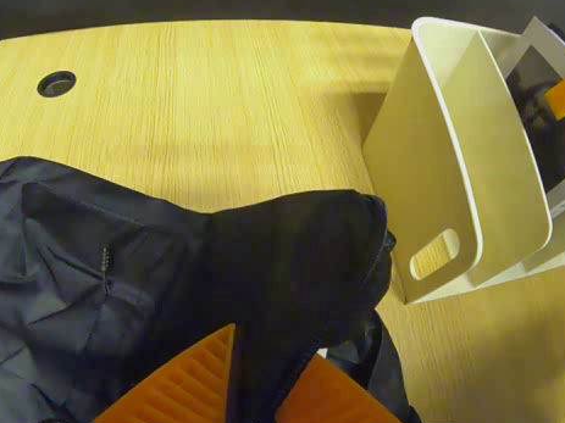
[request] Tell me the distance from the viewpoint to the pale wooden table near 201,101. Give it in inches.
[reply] 19.1 inches
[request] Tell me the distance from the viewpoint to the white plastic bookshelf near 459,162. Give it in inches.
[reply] 11.6 inches
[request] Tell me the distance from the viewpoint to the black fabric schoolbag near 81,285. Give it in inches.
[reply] 11.0 inches
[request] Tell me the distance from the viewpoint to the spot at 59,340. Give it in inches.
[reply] 9.9 inches
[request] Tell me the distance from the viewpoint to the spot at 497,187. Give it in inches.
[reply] 14.0 inches
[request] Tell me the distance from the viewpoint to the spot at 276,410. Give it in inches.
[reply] 3.7 inches
